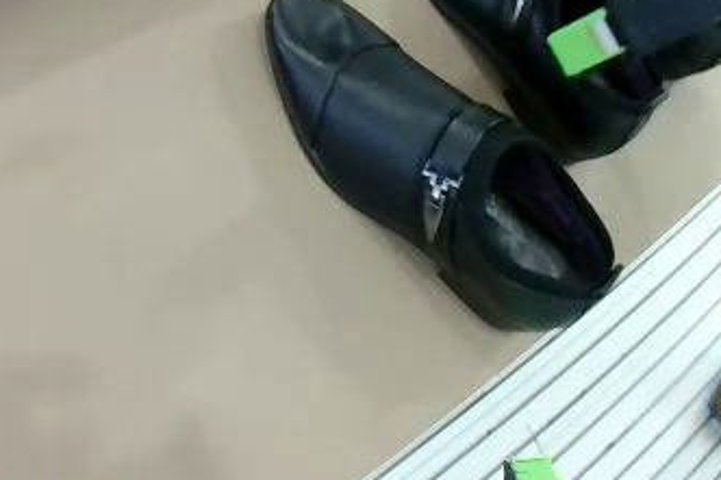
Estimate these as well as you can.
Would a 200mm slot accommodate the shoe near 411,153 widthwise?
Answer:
Yes
